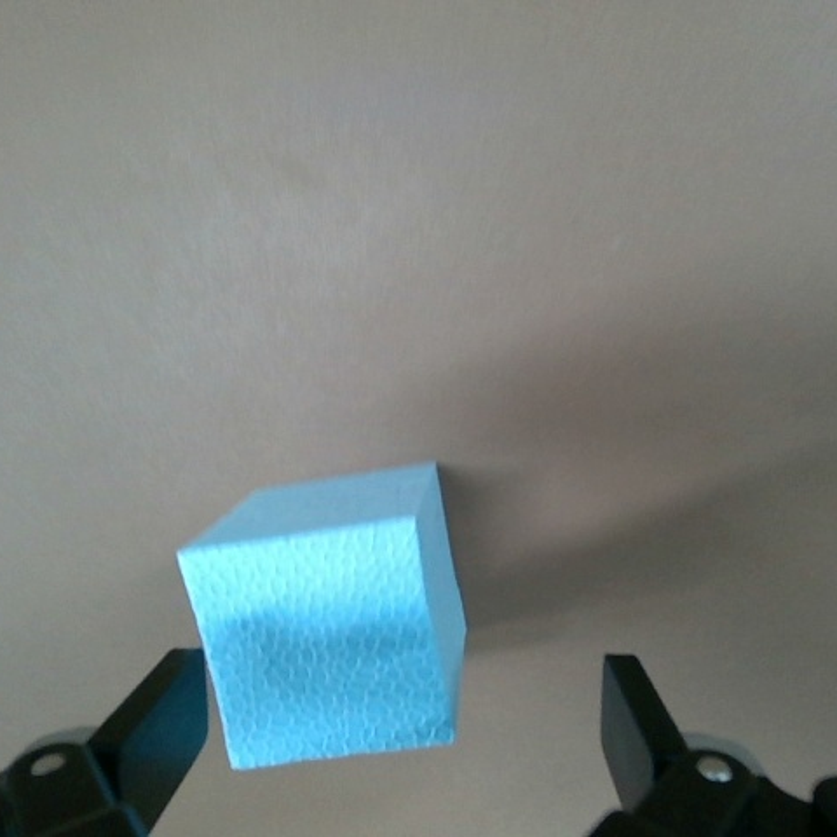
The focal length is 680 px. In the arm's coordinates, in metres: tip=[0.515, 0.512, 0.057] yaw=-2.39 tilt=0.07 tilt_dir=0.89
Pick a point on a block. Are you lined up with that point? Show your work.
Block: at (328, 635)
Going straight down, the gripper lands at: (409, 666)
Gap right in the picture ≈ -0.018 m
Gap up in the picture ≈ 0.011 m
Picture right, in the arm's axes = (cos(yaw), sin(yaw)) = (cos(-2.39), sin(-2.39)) = (-0.731, -0.683)
Picture up, in the arm's axes = (-sin(yaw), cos(yaw)) = (0.683, -0.731)
Move = gap right * picture right + gap up * picture up = -0.018 * (-0.731, -0.683) + 0.011 * (0.683, -0.731) = (0.021, 0.004) m
New position = tip + move = (0.515, 0.512) + (0.021, 0.004) = (0.536, 0.516) m
Length of the move = sqrt(0.021^2 + 0.004^2) = 0.021 m
Lined up (within 0.02 m)? 0.021 >= 0.02, so no
